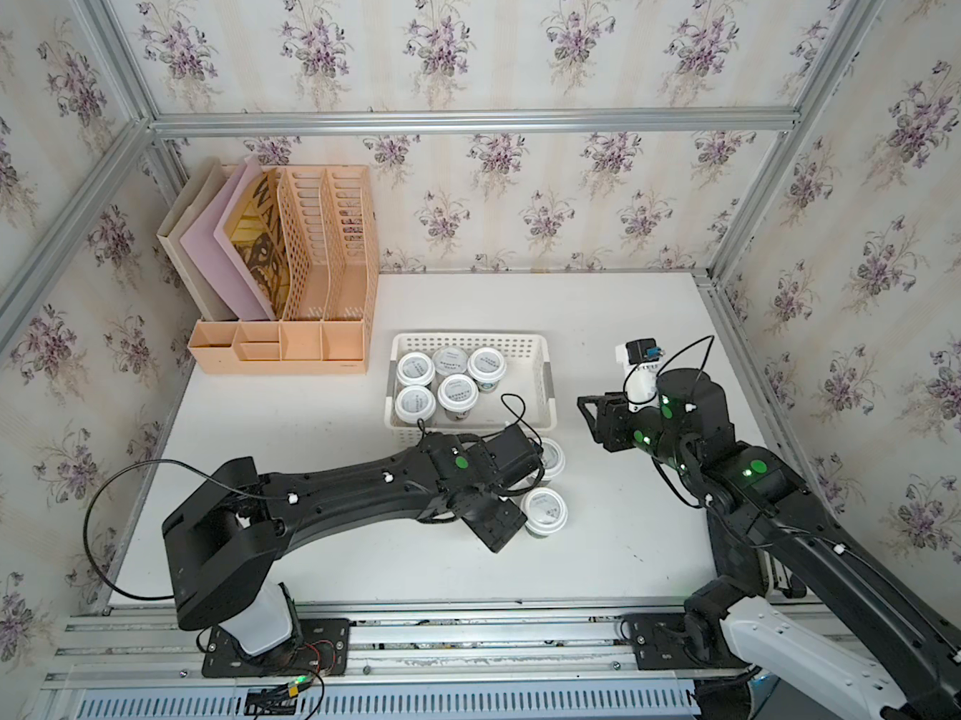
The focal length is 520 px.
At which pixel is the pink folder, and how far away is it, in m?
(205, 238), 0.885 m
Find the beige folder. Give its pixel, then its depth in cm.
(207, 181), 95.5 cm
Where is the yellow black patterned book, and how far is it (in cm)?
(255, 232), 99.5 cm
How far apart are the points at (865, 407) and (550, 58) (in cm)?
79.2
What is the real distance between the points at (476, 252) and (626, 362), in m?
0.621
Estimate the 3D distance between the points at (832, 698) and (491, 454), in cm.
40.6
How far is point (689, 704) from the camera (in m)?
0.711
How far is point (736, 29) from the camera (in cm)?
88.0
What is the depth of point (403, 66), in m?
0.920
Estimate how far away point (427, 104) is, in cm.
97.5
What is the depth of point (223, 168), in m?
1.037
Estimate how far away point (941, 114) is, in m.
0.735
